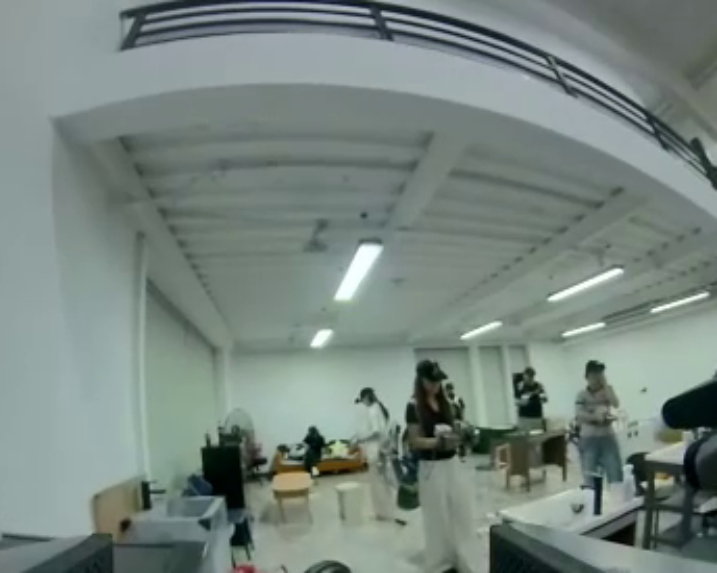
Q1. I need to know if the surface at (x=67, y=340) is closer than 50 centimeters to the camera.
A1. No.

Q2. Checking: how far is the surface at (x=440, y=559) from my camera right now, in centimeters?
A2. 172.7 centimeters.

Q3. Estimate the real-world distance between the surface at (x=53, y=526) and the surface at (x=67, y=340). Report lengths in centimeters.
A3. 82.0 centimeters.

